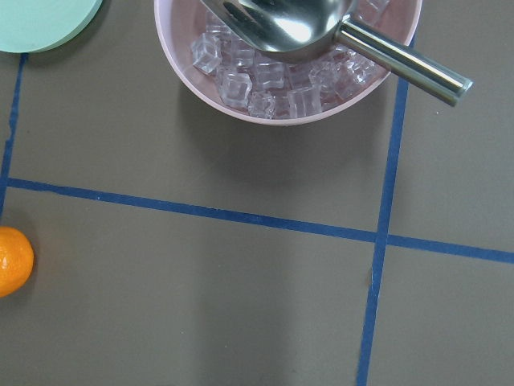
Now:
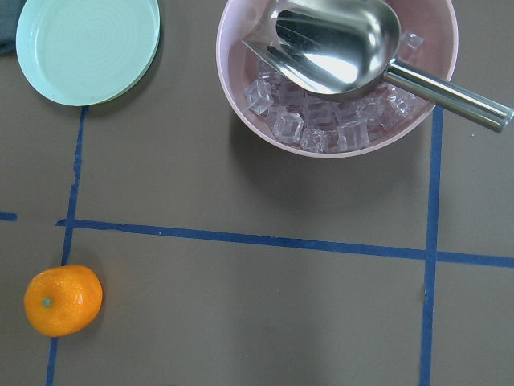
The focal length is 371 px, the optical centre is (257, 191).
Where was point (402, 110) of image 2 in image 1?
[360, 78]
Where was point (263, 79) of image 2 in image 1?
[213, 33]
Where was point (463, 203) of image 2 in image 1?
[420, 184]
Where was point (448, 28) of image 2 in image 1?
out of view
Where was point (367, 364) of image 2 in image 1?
[306, 347]
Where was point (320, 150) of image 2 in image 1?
[269, 117]
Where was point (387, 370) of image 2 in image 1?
[326, 354]
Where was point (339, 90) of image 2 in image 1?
[287, 48]
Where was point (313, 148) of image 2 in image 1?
[261, 114]
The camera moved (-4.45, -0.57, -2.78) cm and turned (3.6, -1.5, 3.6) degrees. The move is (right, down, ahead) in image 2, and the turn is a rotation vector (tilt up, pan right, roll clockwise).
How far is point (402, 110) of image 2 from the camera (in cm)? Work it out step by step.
Match in image 1: (360, 78)
Lens distortion: small
Corrected for the turn = (360, 78) rotated by (-3.6, 1.5, -3.6) degrees = (362, 96)
Parallax in x = 362 - 402 = -40 px
Pixels from centre = 362 - 257 = 105 px
Depth = (focal length * move right - pixels from centre * move ahead) / parallax = (371 * (-4.45) - 105 * (-2.78)) / (-40) = (-1650.95 - (-291.9)) / (-40) = -1359.05 / (-40) = 34.0 cm
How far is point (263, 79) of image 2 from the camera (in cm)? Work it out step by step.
Match in image 1: (213, 33)
Lens distortion: small
Corrected for the turn = (213, 33) rotated by (-3.6, 1.5, -3.6) degrees = (215, 63)
Parallax in x = 215 - 263 = -48 px
Pixels from centre = 215 - 257 = -42 px
Depth = (focal length * move right - pixels from centre * move ahead) / parallax = (371 * (-4.45) - (-42) * (-2.78)) / (-48) = (-1650.95 - 116.76) / (-48) = -1767.71 / (-48) = 36.8 cm
